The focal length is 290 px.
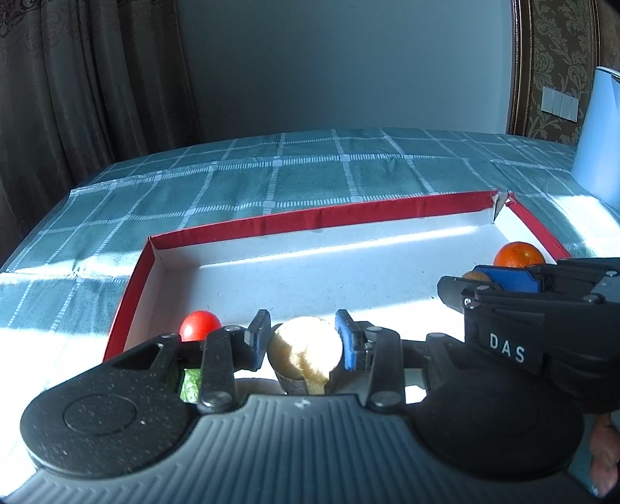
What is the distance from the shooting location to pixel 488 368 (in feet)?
0.205

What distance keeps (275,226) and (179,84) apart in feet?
3.649

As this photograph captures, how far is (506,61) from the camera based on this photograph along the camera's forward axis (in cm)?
62.2

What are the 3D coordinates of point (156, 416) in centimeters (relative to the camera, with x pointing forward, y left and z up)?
(4.9, 3.2, -3.8)

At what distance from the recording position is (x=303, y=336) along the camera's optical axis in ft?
0.407

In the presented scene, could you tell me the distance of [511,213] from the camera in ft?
0.712

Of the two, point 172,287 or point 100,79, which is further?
point 100,79

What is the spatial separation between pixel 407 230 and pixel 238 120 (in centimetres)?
106.2

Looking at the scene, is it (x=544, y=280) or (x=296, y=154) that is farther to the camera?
(x=296, y=154)

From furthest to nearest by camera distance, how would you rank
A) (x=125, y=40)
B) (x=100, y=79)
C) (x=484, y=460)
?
(x=125, y=40) > (x=100, y=79) > (x=484, y=460)

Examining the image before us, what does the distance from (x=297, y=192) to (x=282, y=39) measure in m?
0.873

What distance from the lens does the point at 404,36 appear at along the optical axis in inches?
29.09

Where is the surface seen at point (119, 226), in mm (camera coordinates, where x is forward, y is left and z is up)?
(289, 213, 23)

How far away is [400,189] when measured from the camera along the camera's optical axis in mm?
303

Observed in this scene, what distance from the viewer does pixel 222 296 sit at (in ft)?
0.642

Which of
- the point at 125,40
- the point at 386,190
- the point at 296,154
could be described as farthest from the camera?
the point at 125,40

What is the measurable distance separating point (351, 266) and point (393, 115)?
0.920m

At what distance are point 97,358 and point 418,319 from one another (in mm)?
222

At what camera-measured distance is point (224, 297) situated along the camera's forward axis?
0.195 m

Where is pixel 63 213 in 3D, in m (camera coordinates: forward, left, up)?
(0.351, 0.391, 0.053)

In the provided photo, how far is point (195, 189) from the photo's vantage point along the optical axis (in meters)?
0.344

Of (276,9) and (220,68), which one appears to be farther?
(220,68)
